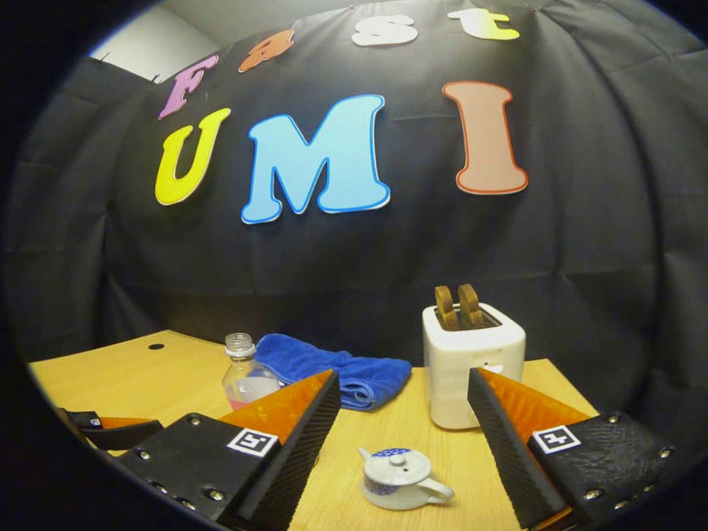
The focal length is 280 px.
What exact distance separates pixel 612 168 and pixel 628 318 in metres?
0.335

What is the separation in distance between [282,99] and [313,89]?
8.2 centimetres

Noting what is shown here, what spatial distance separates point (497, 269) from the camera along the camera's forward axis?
1.512 feet

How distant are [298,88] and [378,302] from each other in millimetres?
617

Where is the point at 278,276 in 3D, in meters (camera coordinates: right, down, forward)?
(-0.160, 0.025, 0.557)

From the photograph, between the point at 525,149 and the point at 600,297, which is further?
the point at 525,149

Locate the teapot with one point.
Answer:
(398, 477)

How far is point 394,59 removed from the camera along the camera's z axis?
482mm

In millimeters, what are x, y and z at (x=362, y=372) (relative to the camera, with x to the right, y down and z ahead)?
(10, 214, 446)

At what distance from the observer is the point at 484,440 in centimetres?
24.4

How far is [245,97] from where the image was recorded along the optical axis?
0.577m

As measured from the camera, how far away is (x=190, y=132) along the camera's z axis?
2.049 feet

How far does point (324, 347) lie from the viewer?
55.6 centimetres

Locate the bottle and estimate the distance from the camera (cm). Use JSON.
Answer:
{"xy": [244, 374], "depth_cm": 21.5}

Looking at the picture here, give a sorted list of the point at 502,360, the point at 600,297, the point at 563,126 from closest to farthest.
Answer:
1. the point at 502,360
2. the point at 600,297
3. the point at 563,126

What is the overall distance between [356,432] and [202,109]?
0.989m

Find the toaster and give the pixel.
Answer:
[470, 364]

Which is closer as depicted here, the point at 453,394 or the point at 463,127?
the point at 453,394

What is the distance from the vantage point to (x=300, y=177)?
0.524 m

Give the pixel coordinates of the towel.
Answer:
(341, 370)

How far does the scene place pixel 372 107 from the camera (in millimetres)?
490
